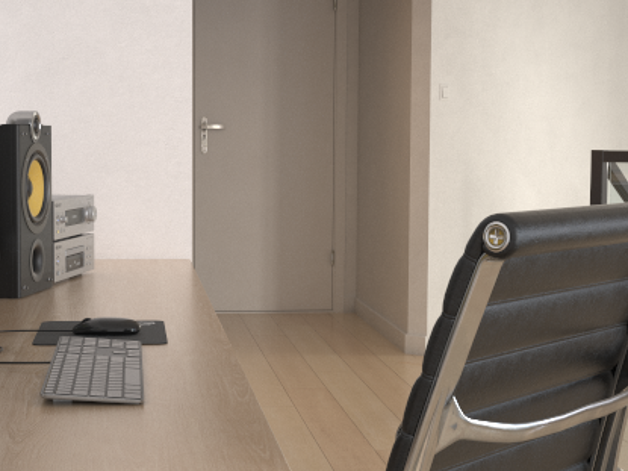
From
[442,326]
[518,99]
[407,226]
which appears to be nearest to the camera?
[442,326]

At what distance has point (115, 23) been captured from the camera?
328 cm

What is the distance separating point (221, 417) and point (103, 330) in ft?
1.99

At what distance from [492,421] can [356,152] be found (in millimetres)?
6820

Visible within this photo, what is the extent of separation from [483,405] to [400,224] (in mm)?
5463

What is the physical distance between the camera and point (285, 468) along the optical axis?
1.25m

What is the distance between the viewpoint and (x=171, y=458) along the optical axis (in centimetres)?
128

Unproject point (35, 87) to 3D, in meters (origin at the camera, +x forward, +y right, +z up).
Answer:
(3.26, -0.68, 0.36)

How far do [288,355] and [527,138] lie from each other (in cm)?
182

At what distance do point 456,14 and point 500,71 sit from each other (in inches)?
20.1

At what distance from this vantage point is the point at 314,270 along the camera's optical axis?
8.04 m

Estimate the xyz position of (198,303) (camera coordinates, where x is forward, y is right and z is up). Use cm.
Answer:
(246, -21, -13)

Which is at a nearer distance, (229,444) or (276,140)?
(229,444)

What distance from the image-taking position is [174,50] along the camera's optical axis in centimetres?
330

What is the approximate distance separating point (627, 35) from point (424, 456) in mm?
7276

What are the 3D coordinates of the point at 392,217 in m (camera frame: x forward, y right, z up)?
(6.96, 0.40, 0.09)

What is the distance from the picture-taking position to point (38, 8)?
325 cm

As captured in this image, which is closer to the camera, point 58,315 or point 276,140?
point 58,315

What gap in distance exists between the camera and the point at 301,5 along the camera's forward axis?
7908 millimetres

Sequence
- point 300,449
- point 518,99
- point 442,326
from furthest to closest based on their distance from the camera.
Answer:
point 518,99
point 300,449
point 442,326

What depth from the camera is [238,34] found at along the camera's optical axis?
25.8 feet

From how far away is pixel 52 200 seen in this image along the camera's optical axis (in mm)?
2705

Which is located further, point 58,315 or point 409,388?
point 409,388
